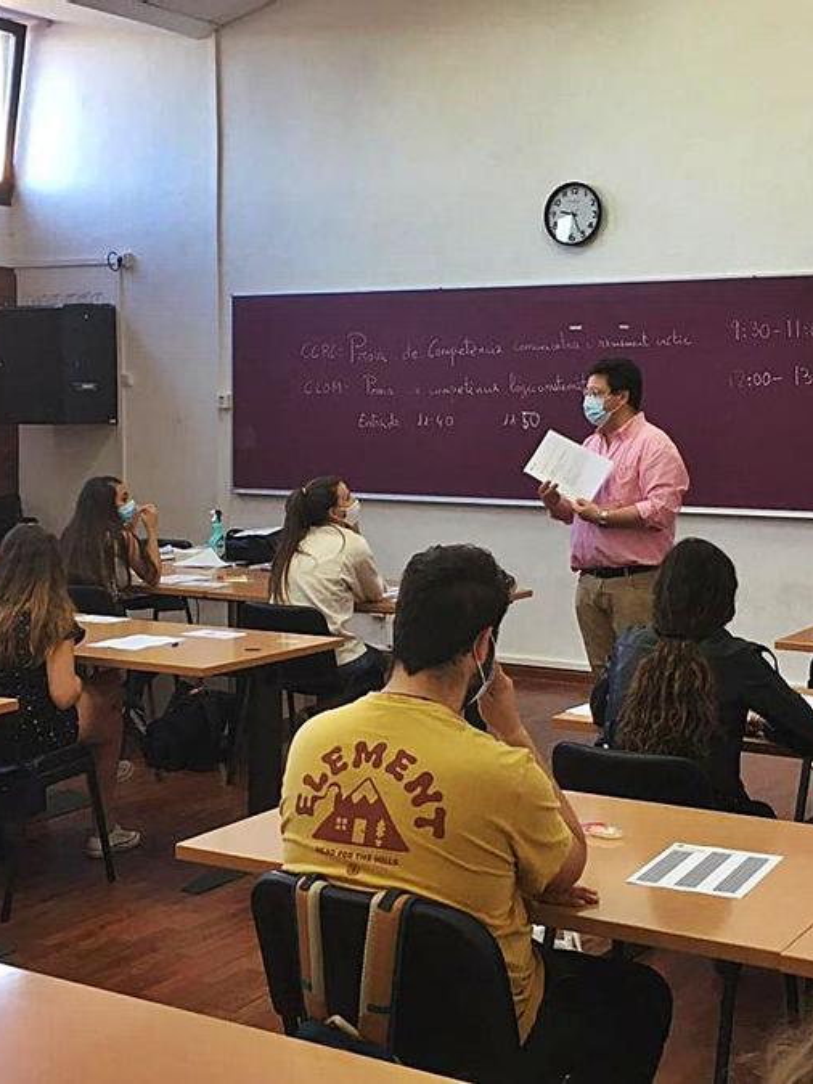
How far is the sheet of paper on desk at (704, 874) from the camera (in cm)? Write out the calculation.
Edge pixels: (628, 882), (780, 857)
Real size ≈ 27.3 cm
Apparent size = sqrt((780 - 628)^2 + (882 - 857)^2) = 154 px
Focal length ≈ 1490 px
Distance from the camera = focal length * real size / apparent size = 1490 * 27.3 / 154 = 264.1 cm
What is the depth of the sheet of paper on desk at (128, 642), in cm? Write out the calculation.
Edge pixels: (87, 644), (179, 644)
Real size ≈ 31.5 cm
Apparent size = 179 - 87 = 92 px
Distance from the camera = focal length * real size / apparent size = 1490 * 31.5 / 92 = 510.2 cm
